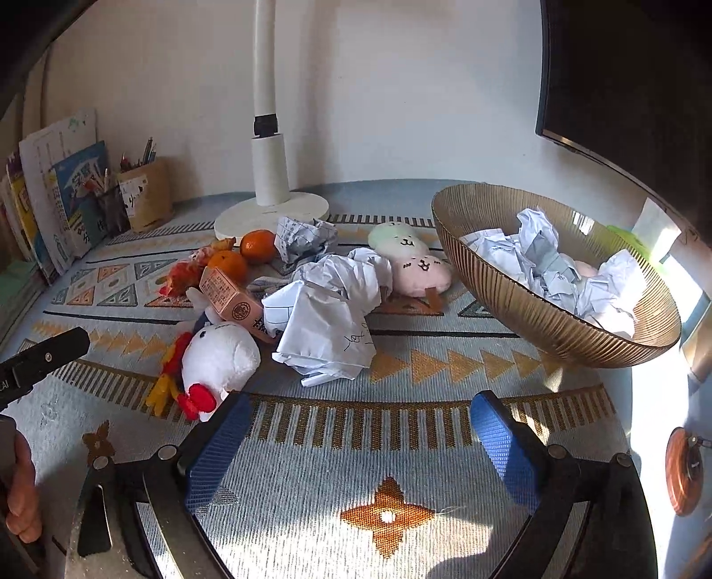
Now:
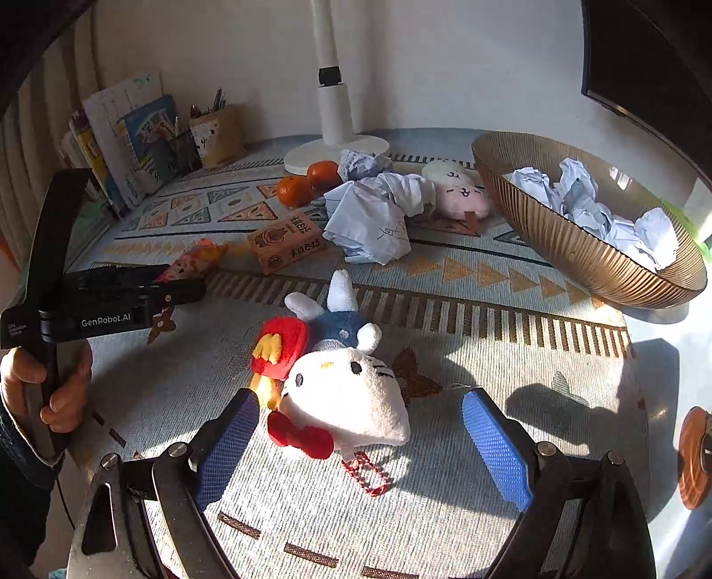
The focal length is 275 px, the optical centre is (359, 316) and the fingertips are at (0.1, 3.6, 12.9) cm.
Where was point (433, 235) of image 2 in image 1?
[391, 321]
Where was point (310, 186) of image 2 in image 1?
[244, 264]
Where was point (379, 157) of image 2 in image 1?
[322, 226]
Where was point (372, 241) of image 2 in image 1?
[339, 355]
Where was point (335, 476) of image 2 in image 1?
out of view
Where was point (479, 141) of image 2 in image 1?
[438, 200]
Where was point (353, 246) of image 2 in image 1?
[314, 365]
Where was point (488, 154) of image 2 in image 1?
[445, 212]
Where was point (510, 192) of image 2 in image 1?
[478, 266]
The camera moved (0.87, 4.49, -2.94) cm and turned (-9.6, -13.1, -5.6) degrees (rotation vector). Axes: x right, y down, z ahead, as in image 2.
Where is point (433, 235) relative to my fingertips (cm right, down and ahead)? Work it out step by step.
Match in image 1: (391, 321)
Lens distortion: too large to triangulate
Depth by eye: about 22.6 cm
Right of the camera: about 6.4 cm
Down from the camera: about -7.0 cm
From the fingertips = (right, down, depth) - fingertips = (6.4, -7.0, 22.6) - (0.1, 3.6, 12.9) = (6.3, -10.6, 9.7) cm
Is that point where the fingertips would close? no
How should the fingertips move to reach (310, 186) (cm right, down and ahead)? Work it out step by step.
Match in image 1: (244, 264)
Lens distortion: too large to triangulate
Depth by eye: about 26.6 cm
Right of the camera: about -5.3 cm
Down from the camera: about -13.8 cm
From the fingertips = (right, down, depth) - fingertips = (-5.3, -13.8, 26.6) - (0.1, 3.6, 12.9) = (-5.4, -17.4, 13.7) cm
Is that point where the fingertips would close? no
